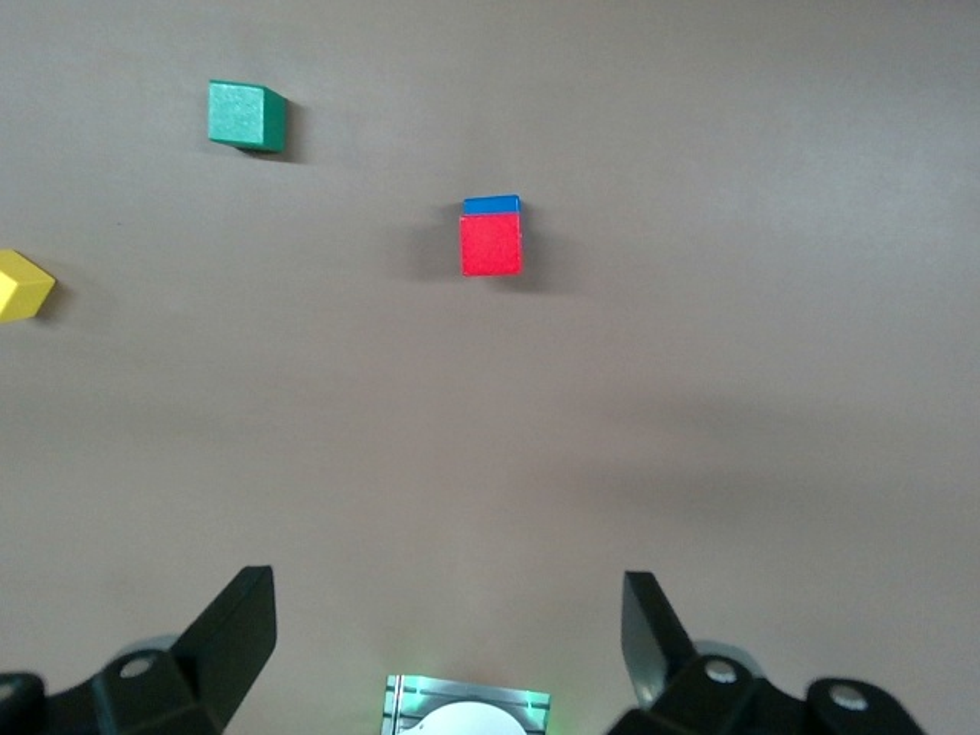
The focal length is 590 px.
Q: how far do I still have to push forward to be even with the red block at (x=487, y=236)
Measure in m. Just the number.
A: 0.351
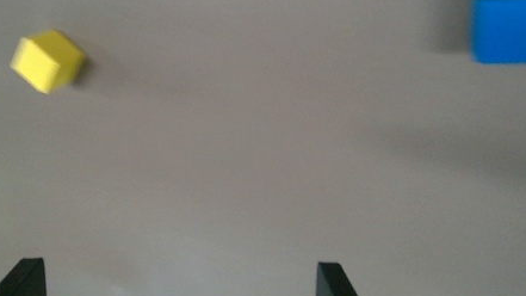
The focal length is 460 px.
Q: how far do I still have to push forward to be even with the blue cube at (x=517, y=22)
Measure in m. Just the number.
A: 0.176
